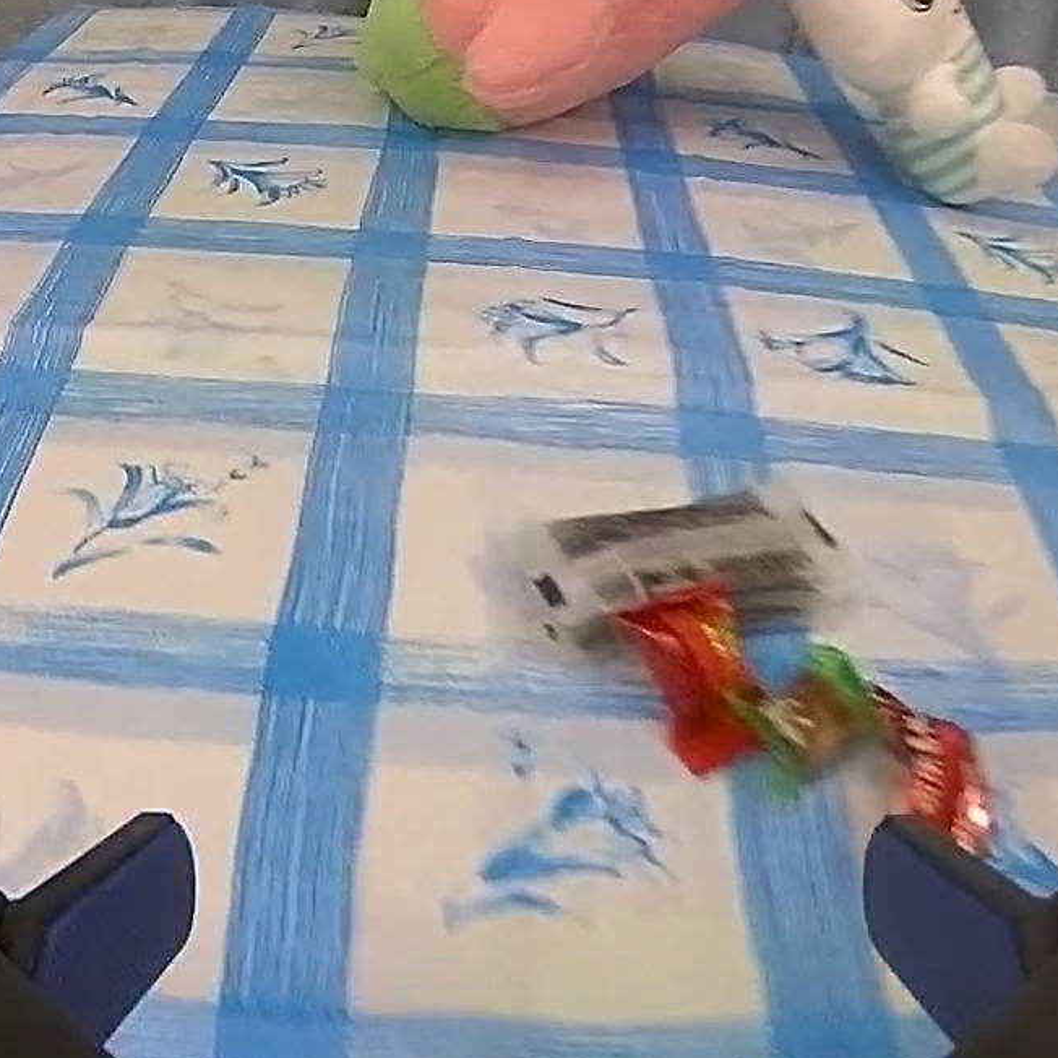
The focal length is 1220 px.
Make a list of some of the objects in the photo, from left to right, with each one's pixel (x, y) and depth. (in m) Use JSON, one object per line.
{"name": "red candy", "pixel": [688, 640], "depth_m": 0.293}
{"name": "green candy", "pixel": [828, 711], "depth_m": 0.288}
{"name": "red candy", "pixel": [943, 786], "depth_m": 0.271}

